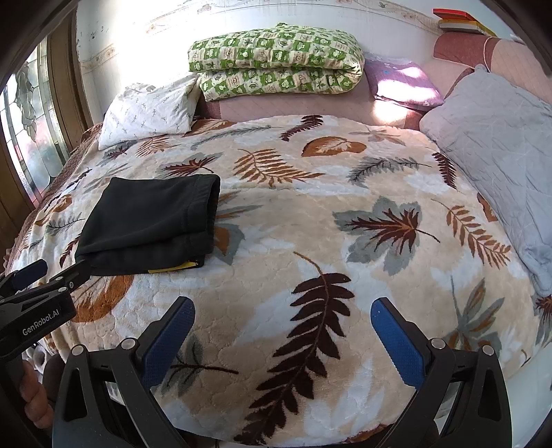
the spot at pixel (295, 377) distance from the yellow tag located at (173, 267)	15 cm.
the yellow tag located at (173, 267) depth (from camera)	19 cm.
the spot at pixel (269, 395) vs the spot at pixel (112, 202) farther	The spot at pixel (112, 202).
viewer distance to the spot at pixel (185, 68)	59 cm.
measured depth of the spot at pixel (295, 377)	14 cm.
the spot at pixel (334, 247)/the spot at pixel (372, 377) farther from lens	The spot at pixel (334, 247).
the spot at pixel (296, 416) range from camera	12 cm.
